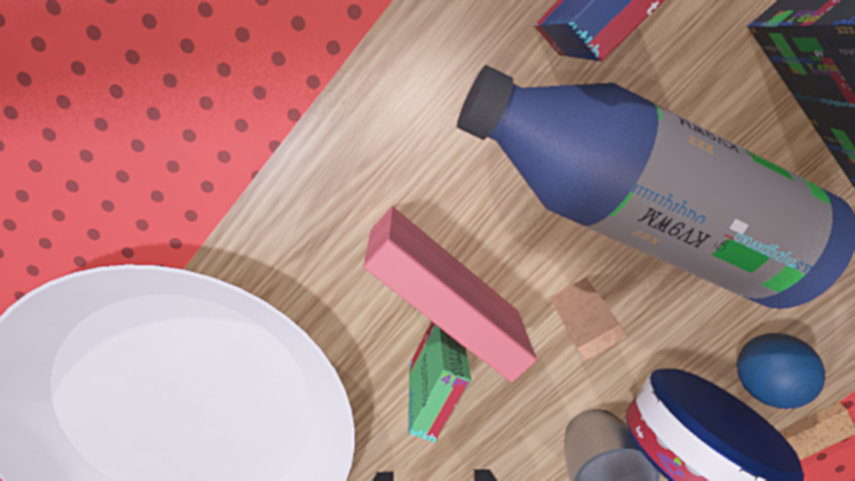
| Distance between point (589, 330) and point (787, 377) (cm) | 11.9 |
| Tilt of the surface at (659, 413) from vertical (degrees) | 9 |
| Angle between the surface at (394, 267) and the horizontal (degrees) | 0 |
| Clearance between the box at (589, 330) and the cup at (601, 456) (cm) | 7.2 |
